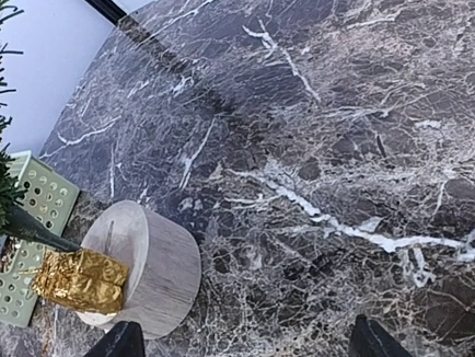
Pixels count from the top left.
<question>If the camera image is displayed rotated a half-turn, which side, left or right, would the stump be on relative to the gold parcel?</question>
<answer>left</answer>
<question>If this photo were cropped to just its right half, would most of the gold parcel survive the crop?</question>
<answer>no</answer>
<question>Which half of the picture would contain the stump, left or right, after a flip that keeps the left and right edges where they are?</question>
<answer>left</answer>
